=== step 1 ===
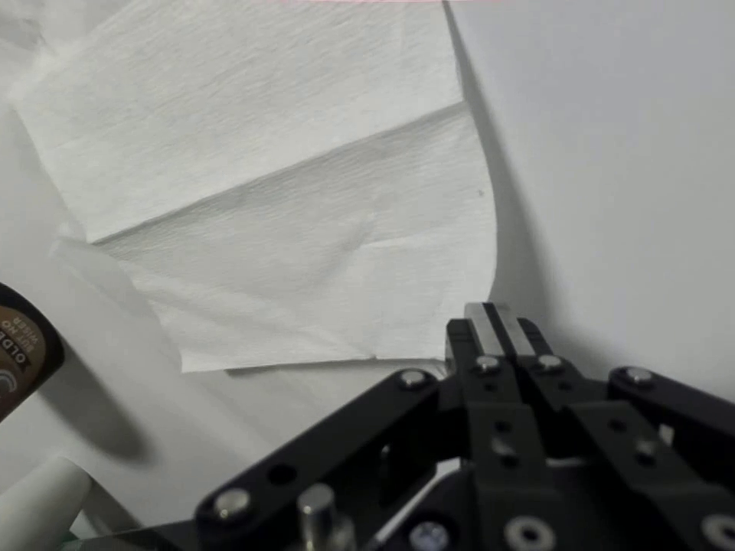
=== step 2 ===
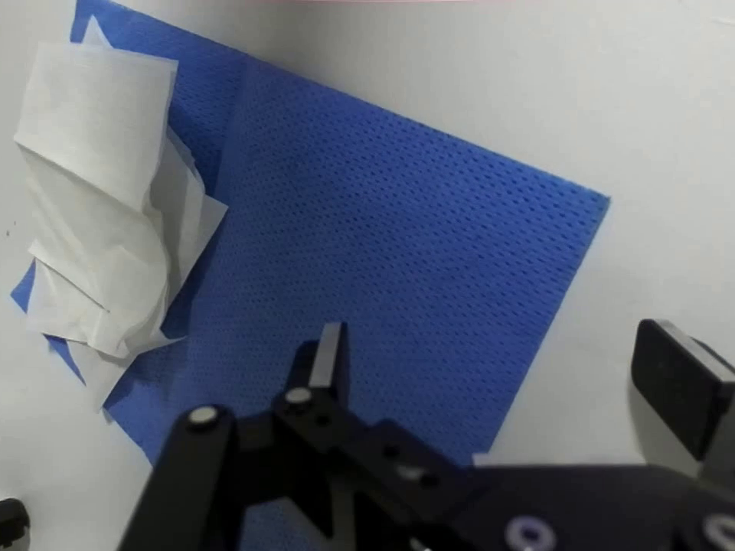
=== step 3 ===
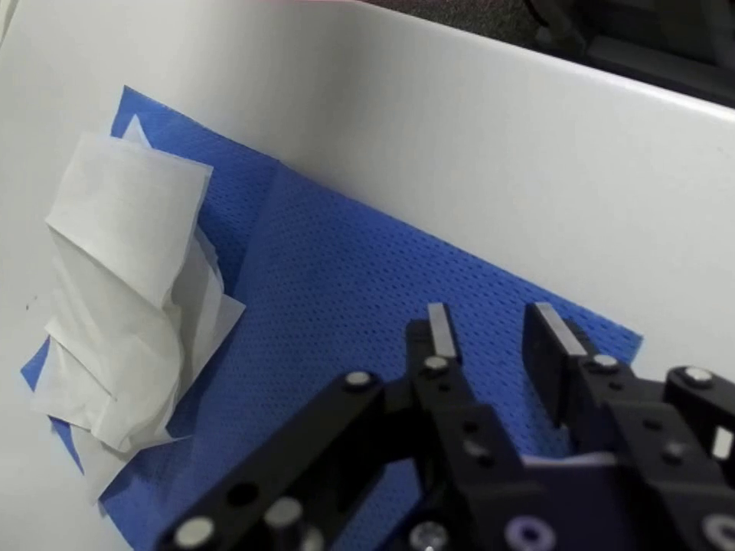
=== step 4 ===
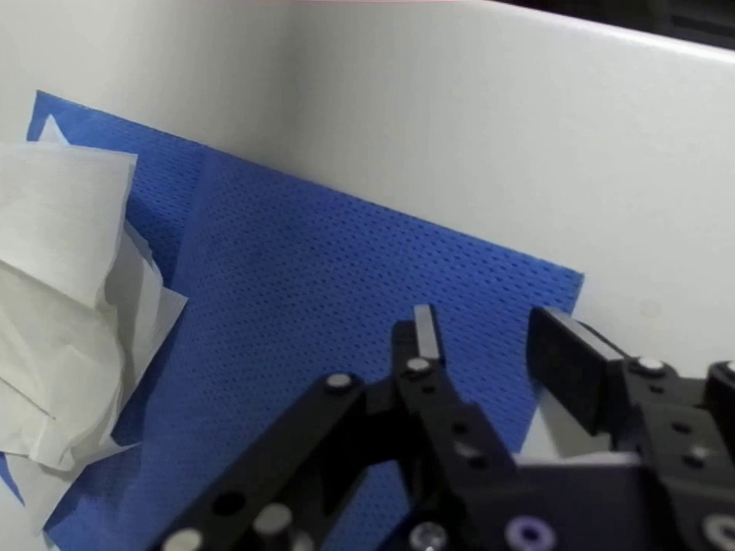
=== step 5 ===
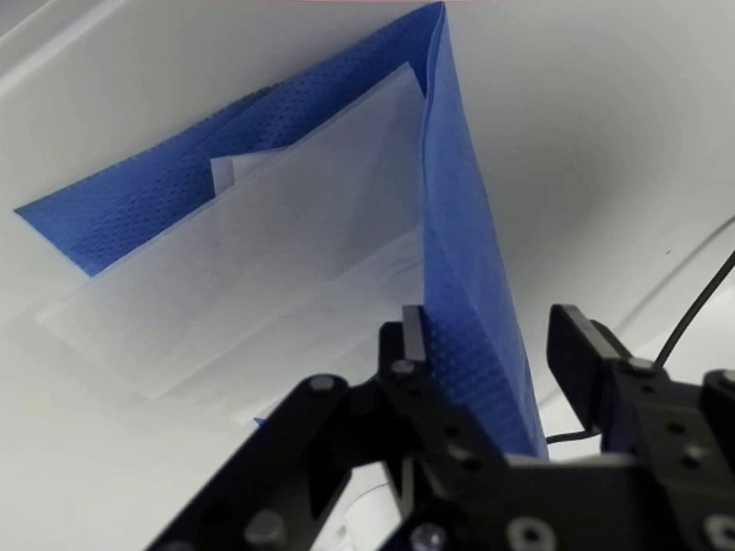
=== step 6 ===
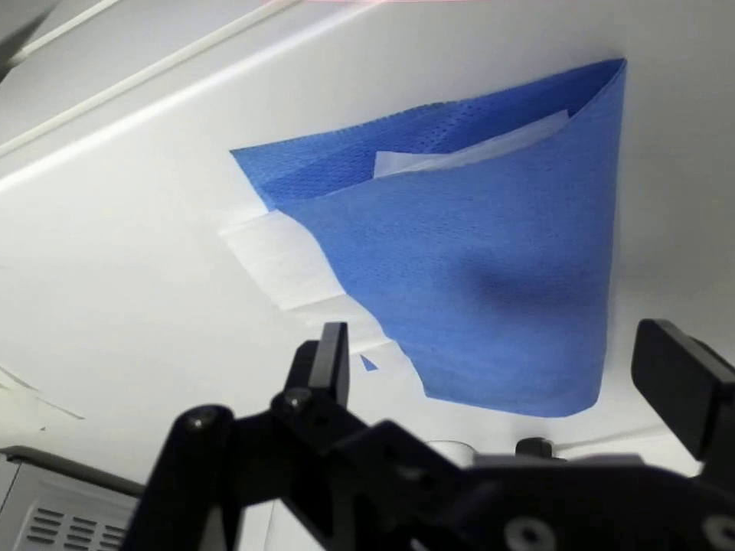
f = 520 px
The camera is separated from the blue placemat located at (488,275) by 12.5 inches.
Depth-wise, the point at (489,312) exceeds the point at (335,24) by 4.6 inches.
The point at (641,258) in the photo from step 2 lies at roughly 6.3 inches from the camera.
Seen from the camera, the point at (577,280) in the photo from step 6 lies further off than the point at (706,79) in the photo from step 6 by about 3.2 inches.
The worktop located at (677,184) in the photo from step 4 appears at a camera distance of 5.7 inches.
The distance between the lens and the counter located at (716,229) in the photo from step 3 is 5.9 inches.
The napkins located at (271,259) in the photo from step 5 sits 11.1 inches from the camera.
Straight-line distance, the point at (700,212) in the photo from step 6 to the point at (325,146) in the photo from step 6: 8.7 inches.
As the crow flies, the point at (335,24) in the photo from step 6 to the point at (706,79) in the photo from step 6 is 6.7 inches.
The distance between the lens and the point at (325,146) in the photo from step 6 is 10.6 inches.
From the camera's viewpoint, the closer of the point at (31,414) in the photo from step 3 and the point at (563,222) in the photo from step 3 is the point at (563,222) in the photo from step 3.
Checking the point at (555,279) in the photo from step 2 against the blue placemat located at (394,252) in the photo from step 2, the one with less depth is the point at (555,279) in the photo from step 2.
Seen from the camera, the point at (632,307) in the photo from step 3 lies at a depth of 6.4 inches.
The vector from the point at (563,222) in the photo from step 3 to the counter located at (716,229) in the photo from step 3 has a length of 1.8 inches.
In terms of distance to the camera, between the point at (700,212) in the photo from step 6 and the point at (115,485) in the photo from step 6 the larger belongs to the point at (115,485) in the photo from step 6.
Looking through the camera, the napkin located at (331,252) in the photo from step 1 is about 8.9 inches away.
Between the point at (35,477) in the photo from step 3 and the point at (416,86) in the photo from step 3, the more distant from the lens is the point at (35,477) in the photo from step 3.
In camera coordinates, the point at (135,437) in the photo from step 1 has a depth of 16.0 inches.
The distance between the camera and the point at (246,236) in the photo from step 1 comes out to 9.3 inches.
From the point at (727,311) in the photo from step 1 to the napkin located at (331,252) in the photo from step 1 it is 5.9 inches.
